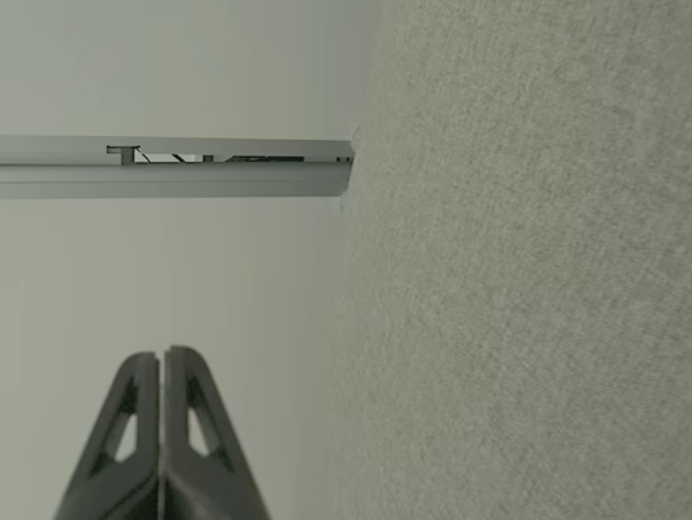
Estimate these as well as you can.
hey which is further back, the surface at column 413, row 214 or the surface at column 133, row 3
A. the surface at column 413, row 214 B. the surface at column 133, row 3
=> B
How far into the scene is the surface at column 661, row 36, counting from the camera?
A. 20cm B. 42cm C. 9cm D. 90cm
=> A
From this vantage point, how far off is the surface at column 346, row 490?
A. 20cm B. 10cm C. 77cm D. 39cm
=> D
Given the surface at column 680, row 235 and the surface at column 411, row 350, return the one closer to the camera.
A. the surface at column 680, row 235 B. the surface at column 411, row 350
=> A
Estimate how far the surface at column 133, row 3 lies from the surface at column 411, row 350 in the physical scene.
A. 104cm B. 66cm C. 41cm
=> C
